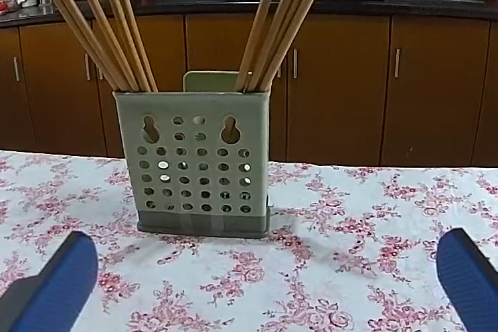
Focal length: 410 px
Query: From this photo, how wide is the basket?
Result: 12.8 cm.
